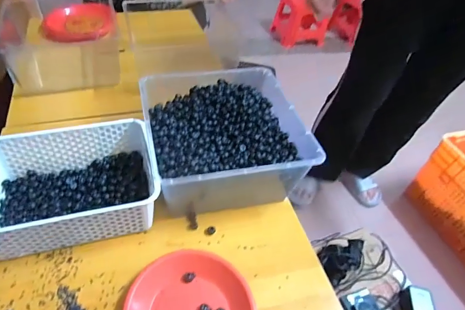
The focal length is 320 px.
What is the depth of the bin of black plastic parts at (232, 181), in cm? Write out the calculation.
Endpoints: (150, 150), (324, 151)
Real size ≈ 36.7 cm
Size in the image = √((324 − 150)² + (151 − 150)²) = 174 px
Depth = focal length × real size / size in the image = 320 × 36.7 / 174 = 67.5 cm
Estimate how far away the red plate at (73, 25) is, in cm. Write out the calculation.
Endpoints: (41, 26), (114, 19)
Real size ≈ 25.3 cm
Size in the image = √((114 − 41)² + (26 − 19)²) = 73 px
Depth = focal length × real size / size in the image = 320 × 25.3 / 73 = 110.9 cm
